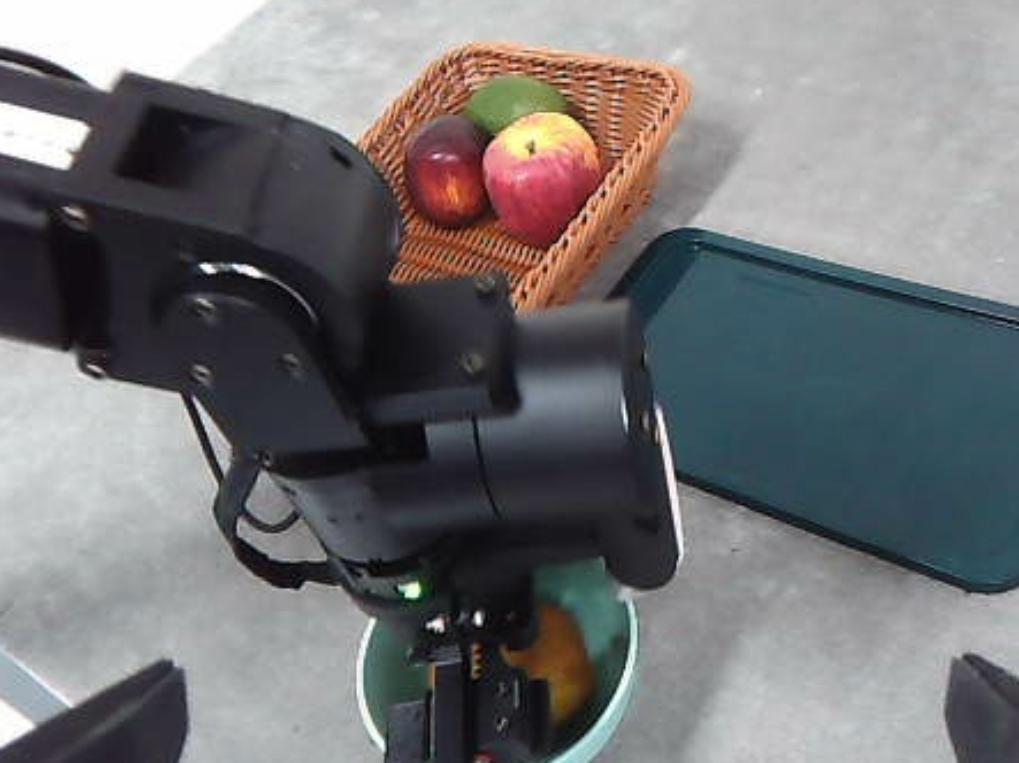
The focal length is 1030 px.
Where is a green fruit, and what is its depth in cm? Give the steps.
Pixel: (509, 95)
Edges: (466, 114), (552, 87)
Apparent size = sqrt((552 - 466)^2 + (114 - 87)^2) = 90 px
Real size ≈ 5.7 cm
Depth = focal length * real size / apparent size = 1030 * 5.7 / 90 = 65.2 cm
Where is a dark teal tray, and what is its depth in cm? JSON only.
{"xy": [918, 424], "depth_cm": 51.0}
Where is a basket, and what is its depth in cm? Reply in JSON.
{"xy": [626, 102], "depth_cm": 65.1}
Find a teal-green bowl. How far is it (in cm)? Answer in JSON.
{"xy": [580, 584], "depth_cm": 44.8}
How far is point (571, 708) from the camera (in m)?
0.432
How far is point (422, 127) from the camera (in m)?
0.653
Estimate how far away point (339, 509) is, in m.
0.294
